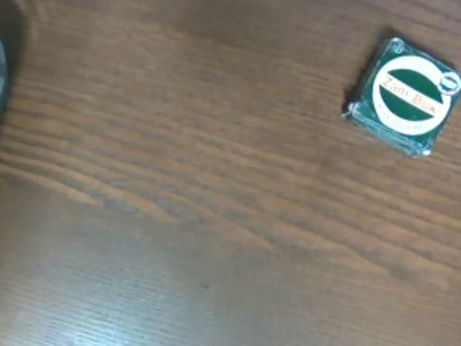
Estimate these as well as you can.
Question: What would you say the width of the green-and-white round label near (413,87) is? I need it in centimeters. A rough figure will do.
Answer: Approximately 6 cm

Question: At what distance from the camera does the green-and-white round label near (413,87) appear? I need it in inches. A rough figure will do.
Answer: Approximately 14 in

